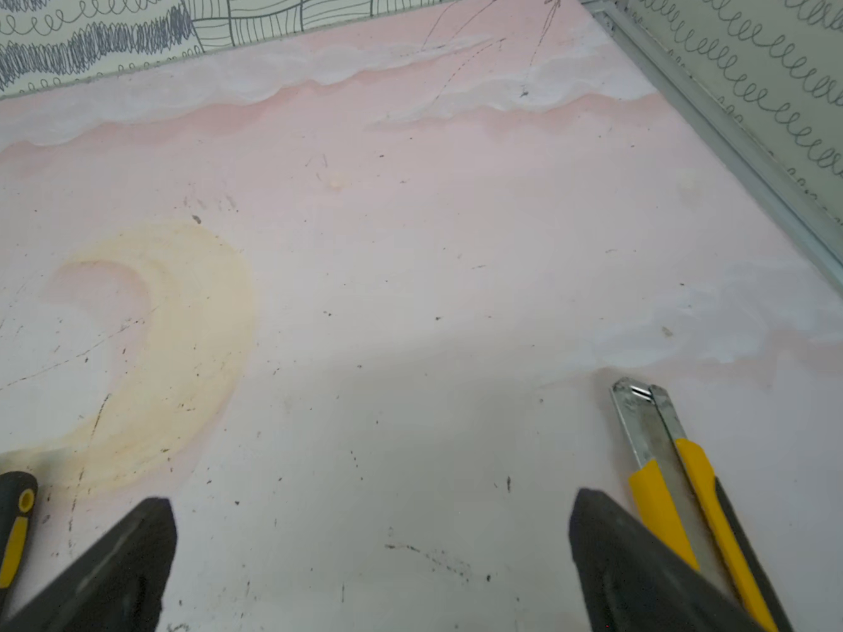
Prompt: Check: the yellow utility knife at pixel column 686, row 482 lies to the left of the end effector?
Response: No

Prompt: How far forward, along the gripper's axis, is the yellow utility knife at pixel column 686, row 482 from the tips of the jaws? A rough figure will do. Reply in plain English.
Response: Ignoring sideways offset, the yellow utility knife at pixel column 686, row 482 is ahead of the fingertips along the gripper's axis by 4 centimetres.

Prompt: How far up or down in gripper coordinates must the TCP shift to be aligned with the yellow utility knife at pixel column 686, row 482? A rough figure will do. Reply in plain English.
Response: The gripper's vertical error to the yellow utility knife at pixel column 686, row 482, expressed in its own frame, is 4 centimetres down.

